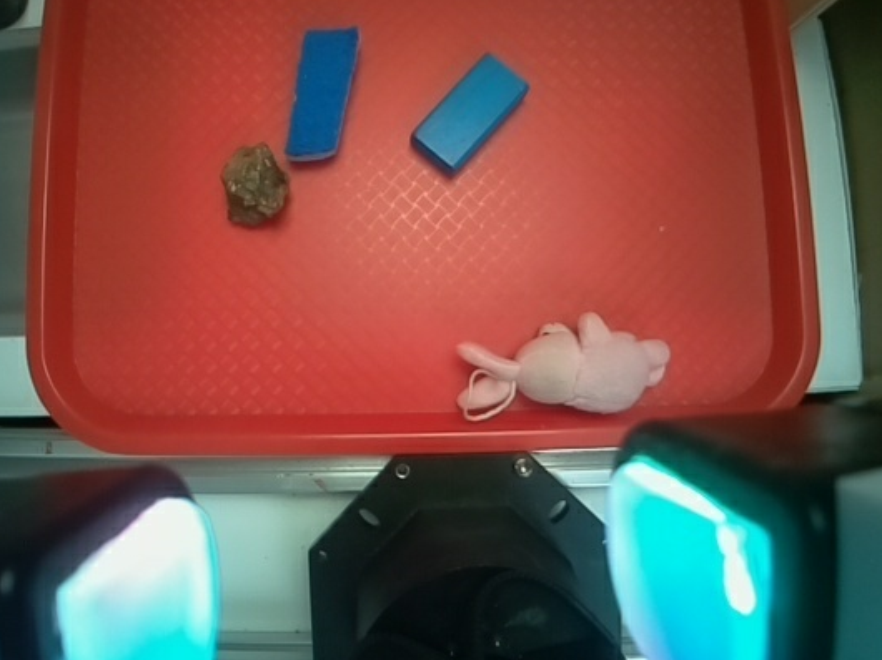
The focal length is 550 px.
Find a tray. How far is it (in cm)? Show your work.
Position in the image: (411, 409)
Edges: (34, 178), (806, 178)
Size in the image = 806 - 34 = 772 px
Real size ~ 40.7 cm
Distance = focal length * real size / size in the image = 550 * 40.7 / 772 = 29.0 cm
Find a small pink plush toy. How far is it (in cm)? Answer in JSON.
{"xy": [578, 368], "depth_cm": 26.6}
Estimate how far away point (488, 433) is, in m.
0.267
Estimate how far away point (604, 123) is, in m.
0.296
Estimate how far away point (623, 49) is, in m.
0.300
